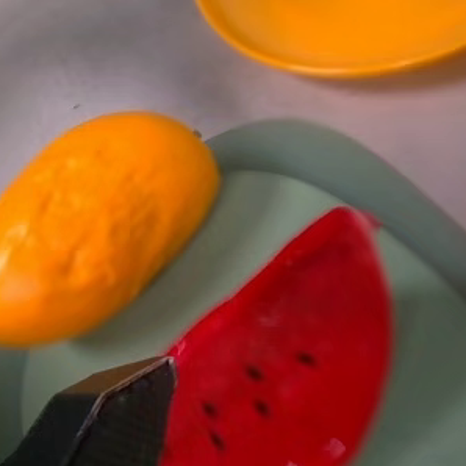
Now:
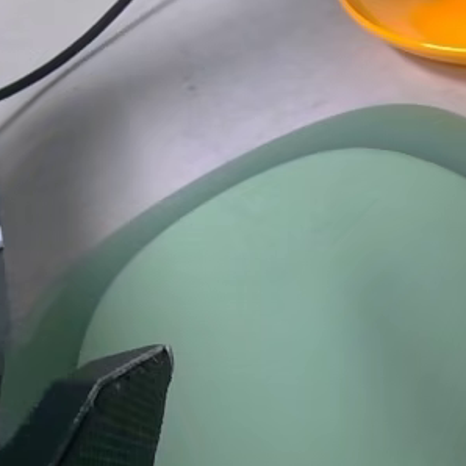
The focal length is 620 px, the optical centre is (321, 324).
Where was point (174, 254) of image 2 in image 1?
hidden
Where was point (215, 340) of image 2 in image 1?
hidden
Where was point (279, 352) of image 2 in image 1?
hidden
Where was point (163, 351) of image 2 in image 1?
on the gripper
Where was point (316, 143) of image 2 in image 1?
hidden
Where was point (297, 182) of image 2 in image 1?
hidden
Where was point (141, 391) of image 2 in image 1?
on the gripper
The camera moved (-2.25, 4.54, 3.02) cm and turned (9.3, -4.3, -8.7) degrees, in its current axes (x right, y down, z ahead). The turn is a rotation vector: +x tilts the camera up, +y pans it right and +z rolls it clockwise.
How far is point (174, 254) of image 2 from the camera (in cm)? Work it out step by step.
In image 1: hidden, so can't triangulate
Estimated depth ≈ 24.8 cm
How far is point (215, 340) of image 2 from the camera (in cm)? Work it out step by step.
In image 1: hidden, so can't triangulate
Estimated depth ≈ 21.9 cm
